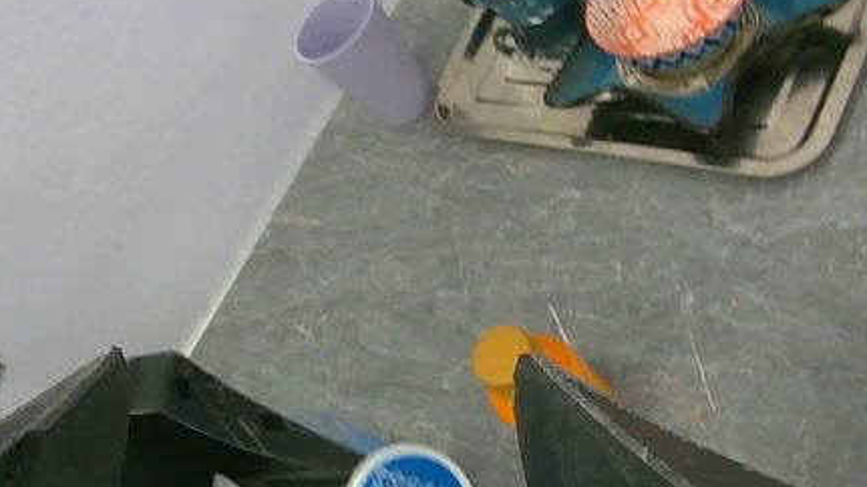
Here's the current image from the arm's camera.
If the gripper needs to reach the small orange bottle @ 499,351, does it go left or right from the camera's viewpoint? right
Gripper shoves the small orange bottle @ 499,351 sideways, camera view: which way does it go, right or left? right
